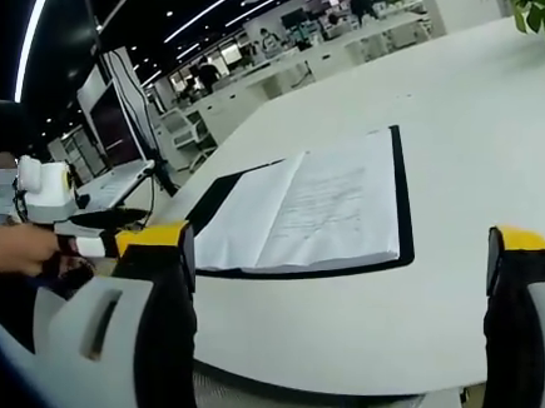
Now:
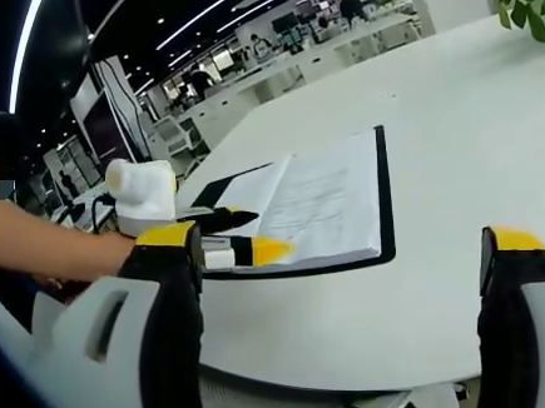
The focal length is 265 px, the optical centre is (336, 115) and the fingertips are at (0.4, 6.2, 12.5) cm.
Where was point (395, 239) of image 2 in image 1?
[413, 242]
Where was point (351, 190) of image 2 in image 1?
[369, 191]
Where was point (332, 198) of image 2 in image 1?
[349, 198]
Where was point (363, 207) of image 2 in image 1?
[381, 208]
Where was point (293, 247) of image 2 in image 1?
[309, 247]
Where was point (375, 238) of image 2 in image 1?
[393, 240]
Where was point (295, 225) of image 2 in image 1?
[310, 225]
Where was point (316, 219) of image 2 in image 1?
[332, 219]
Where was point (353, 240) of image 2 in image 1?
[372, 242]
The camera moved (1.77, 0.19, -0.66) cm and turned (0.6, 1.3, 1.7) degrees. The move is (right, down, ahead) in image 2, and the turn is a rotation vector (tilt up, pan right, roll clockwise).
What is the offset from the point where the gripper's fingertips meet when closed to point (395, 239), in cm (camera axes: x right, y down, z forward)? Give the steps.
In image 1: (413, 242)
Lens distortion: too large to triangulate
Estimated depth ~ 26.3 cm
Right of the camera ~ 6.5 cm
Down from the camera ~ 13.7 cm
From the fingertips = (right, down, depth) - fingertips = (6.5, 13.7, 26.3) - (0.4, 6.2, 12.5) = (6.1, 7.5, 13.8) cm
Between the fingers? no
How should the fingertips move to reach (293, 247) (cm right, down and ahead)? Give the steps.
In image 1: (309, 247)
Lens distortion: too large to triangulate
Estimated depth ~ 29.7 cm
Right of the camera ~ -5.3 cm
Down from the camera ~ 16.4 cm
From the fingertips = (right, down, depth) - fingertips = (-5.3, 16.4, 29.7) - (0.4, 6.2, 12.5) = (-5.7, 10.2, 17.2) cm
Between the fingers? no
